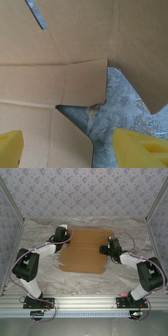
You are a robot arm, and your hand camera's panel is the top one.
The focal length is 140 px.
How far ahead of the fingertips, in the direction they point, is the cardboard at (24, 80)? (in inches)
4 inches
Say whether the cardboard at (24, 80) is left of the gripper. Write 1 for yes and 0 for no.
1
